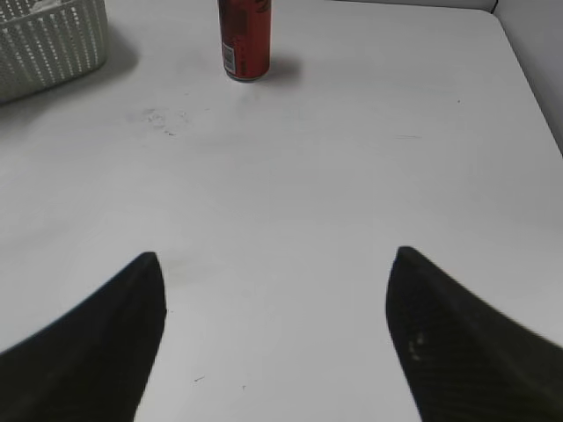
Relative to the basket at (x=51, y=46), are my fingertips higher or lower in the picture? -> lower
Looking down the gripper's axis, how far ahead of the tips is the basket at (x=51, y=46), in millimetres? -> around 375 mm
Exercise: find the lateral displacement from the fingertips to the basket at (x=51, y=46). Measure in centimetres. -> left 22.5 cm
